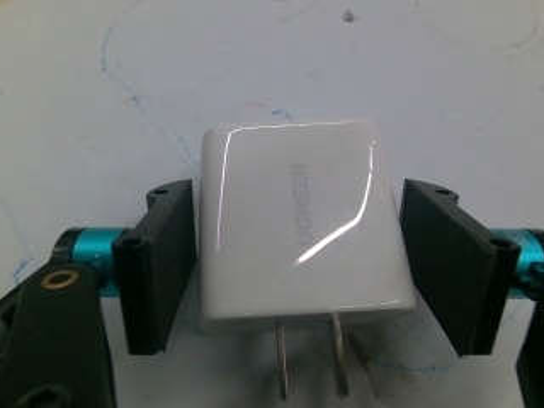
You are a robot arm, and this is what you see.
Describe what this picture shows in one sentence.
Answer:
A glossy white UGREEN charger with two metal prongs sits on a pale, marked surface between the black jaws of a gripper.
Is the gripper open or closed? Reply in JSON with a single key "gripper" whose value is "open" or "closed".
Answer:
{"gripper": "open"}
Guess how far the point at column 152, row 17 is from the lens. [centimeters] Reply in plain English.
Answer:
15.0 cm or so.
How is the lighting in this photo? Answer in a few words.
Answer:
Rather dim, with bright glossy reflections
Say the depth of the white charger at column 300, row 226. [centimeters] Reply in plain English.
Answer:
The white charger at column 300, row 226 sits about 7.7 cm away.
